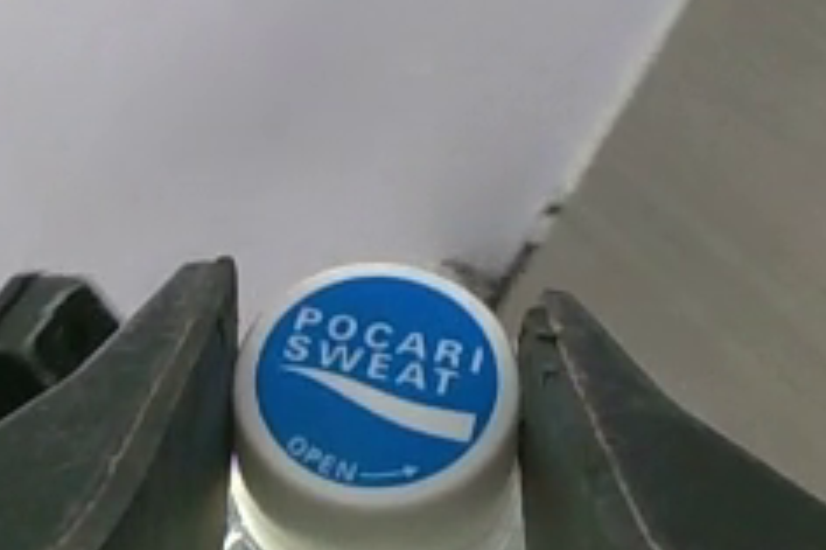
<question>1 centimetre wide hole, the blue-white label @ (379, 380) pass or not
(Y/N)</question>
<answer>N</answer>
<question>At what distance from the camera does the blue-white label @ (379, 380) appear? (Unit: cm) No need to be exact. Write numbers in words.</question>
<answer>thirteen centimetres</answer>
